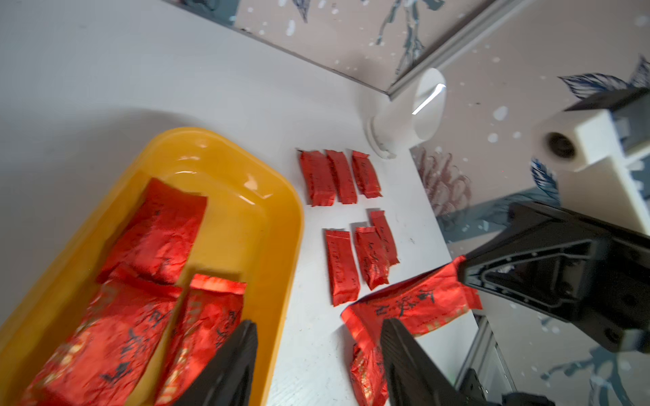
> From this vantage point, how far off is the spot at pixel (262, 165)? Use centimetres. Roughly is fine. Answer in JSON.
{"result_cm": 26}
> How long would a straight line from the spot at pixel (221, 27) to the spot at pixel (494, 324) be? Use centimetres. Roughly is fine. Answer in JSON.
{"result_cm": 97}
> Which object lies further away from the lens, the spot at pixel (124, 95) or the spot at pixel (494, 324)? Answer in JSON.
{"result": "spot at pixel (494, 324)"}
